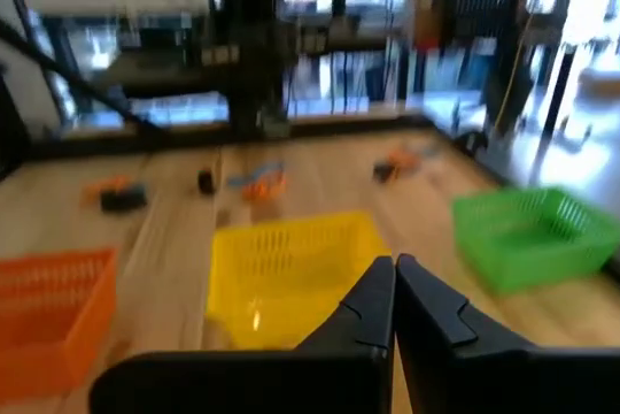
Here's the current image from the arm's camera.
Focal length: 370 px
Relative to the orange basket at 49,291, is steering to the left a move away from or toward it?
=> Toward
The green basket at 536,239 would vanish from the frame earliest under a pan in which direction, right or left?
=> Left
